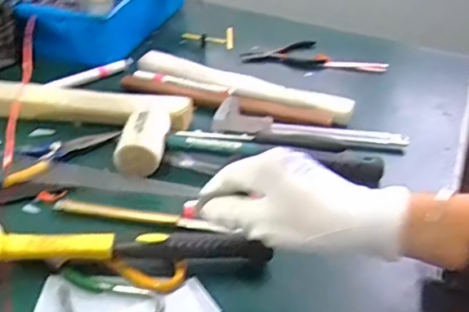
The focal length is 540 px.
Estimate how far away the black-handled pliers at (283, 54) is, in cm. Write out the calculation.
Opposite edges: (239, 56), (313, 47)
True span parallel to the image plane ~ 11.3 cm
Span in the image = sqrt((313 - 239)**2 + (56 - 47)**2) = 75 px
Distance = focal length * true span / span in the image = 540 * 11.3 / 75 = 81.4 cm
